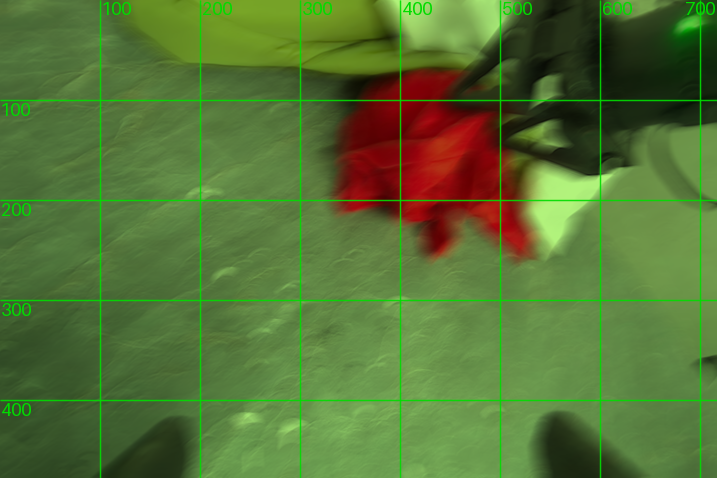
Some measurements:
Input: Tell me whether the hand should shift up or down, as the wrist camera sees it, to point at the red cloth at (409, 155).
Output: Up
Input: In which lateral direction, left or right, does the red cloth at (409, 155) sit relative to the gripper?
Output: Right
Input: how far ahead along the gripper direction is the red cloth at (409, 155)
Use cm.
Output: About 20.1 cm
